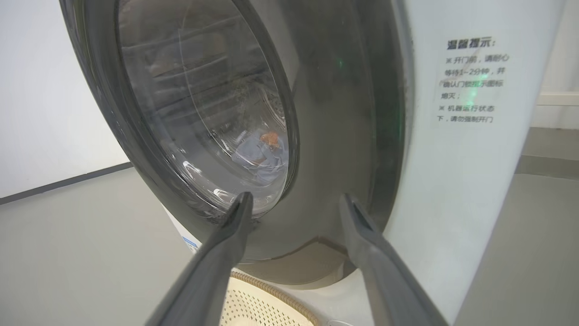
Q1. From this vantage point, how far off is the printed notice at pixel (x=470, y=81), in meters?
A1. 0.115 m

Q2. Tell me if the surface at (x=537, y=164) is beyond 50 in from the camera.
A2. no

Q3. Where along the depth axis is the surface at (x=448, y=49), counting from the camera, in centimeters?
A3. 11.4 cm

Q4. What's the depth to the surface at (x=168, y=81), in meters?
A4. 0.340 m

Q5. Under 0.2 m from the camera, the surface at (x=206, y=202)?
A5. no

